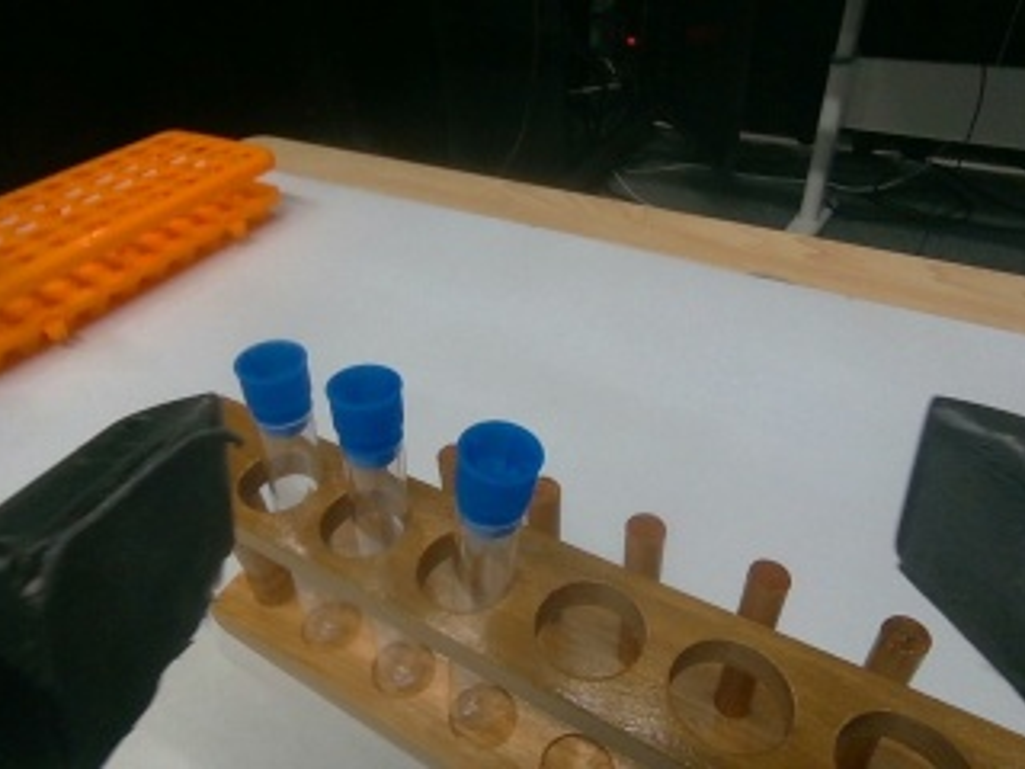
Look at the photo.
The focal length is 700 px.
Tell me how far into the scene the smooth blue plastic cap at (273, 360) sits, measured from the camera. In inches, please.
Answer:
About 6 inches
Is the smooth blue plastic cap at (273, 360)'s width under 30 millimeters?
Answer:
Yes
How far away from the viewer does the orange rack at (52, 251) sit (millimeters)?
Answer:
About 390 millimeters
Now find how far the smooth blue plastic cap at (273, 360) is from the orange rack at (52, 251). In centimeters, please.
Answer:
About 31 centimeters
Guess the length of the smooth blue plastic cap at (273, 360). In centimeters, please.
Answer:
About 2 centimeters
